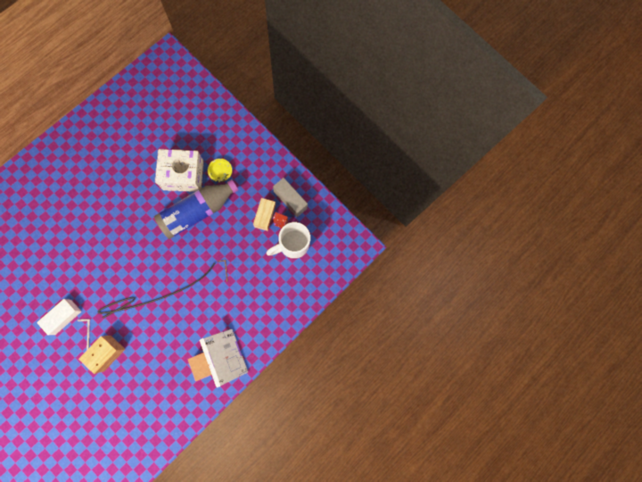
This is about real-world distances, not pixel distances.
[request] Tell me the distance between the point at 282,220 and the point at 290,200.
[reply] 7 cm.
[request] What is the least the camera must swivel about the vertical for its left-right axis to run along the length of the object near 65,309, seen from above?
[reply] 45 degrees.
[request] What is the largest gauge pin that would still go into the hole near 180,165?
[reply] 4 cm.
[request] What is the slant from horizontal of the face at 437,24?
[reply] 90 degrees.
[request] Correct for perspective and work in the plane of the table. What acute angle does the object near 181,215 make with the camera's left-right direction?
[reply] 33 degrees.
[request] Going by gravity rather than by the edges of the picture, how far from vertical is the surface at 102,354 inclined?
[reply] 89 degrees.
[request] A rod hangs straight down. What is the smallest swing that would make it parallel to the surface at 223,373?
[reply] 38 degrees.
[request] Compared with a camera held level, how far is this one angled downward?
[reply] 79 degrees.
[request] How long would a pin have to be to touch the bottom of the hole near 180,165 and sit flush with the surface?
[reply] 5 cm.
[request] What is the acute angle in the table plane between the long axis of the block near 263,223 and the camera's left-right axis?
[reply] 75 degrees.
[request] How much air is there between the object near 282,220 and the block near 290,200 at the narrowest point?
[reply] 3 cm.
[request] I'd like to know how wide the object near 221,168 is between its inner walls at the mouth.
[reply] 5 cm.
